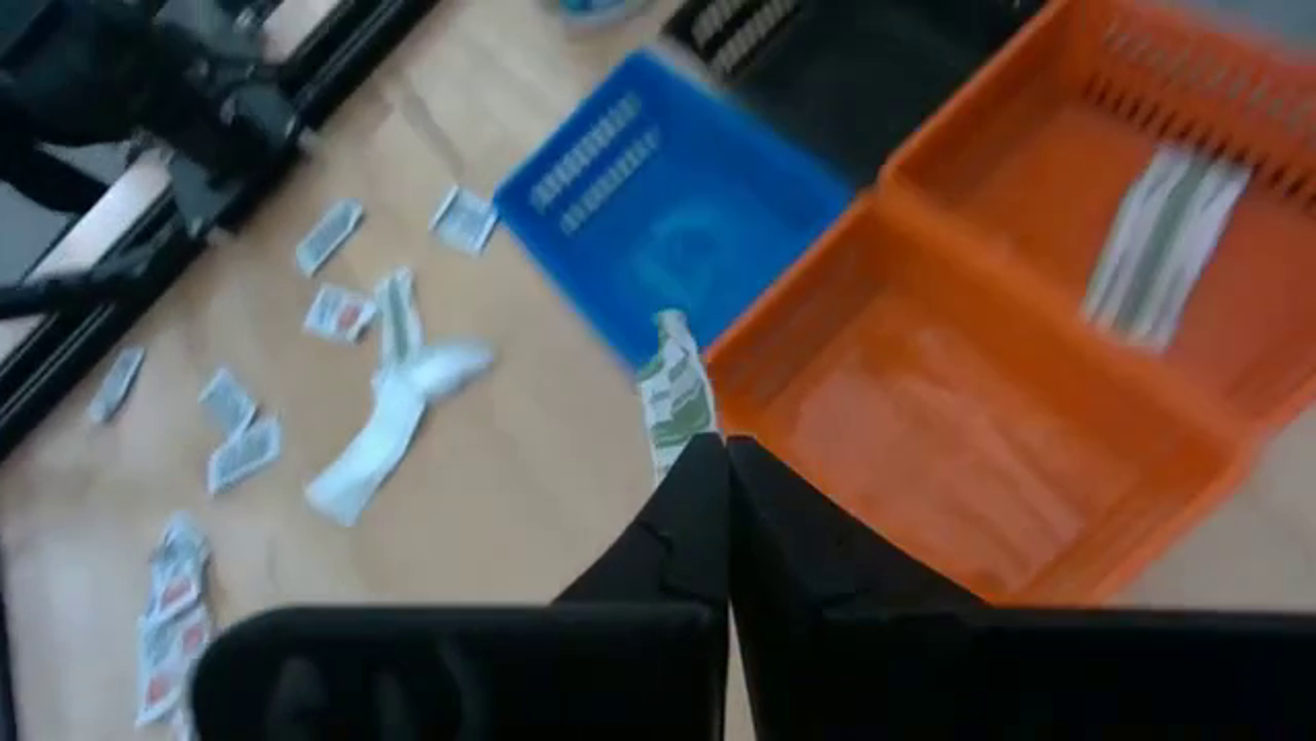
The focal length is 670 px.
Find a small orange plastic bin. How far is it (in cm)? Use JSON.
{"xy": [1016, 449], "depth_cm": 25.9}
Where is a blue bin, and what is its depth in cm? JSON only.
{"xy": [665, 204], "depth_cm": 36.4}
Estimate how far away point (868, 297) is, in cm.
29.7
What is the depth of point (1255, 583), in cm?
22.2
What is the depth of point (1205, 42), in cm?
23.5
